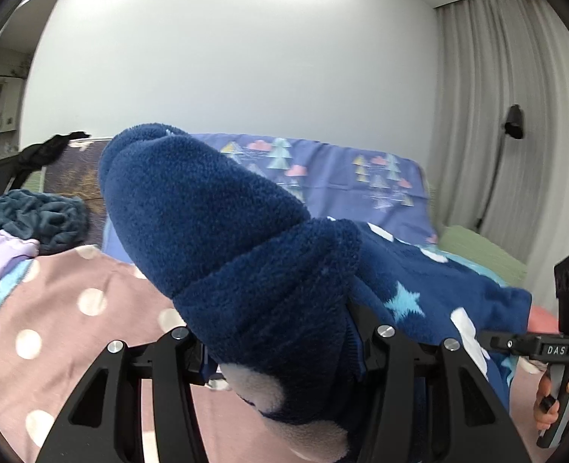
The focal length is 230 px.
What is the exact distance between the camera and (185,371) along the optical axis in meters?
0.06

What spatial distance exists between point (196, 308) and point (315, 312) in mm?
36

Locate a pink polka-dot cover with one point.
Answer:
[61, 323]

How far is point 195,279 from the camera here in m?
0.06

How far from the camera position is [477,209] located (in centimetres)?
100.9

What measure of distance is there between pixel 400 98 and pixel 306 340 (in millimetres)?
1515

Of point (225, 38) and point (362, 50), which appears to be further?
point (362, 50)

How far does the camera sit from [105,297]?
1.244 ft

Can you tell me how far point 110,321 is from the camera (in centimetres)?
33.8

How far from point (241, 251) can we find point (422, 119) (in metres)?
1.64

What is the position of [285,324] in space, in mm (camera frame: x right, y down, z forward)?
(0, 28, 65)

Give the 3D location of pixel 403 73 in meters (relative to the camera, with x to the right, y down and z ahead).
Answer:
(0.747, -0.982, 1.053)

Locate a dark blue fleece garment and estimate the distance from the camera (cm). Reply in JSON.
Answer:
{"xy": [227, 225], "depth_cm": 6.4}

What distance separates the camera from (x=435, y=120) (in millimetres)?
1213

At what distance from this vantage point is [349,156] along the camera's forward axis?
99.6 cm

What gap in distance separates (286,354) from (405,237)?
1.08 m

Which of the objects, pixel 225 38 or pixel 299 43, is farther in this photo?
pixel 299 43

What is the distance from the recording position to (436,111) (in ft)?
3.92

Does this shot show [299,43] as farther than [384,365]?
Yes
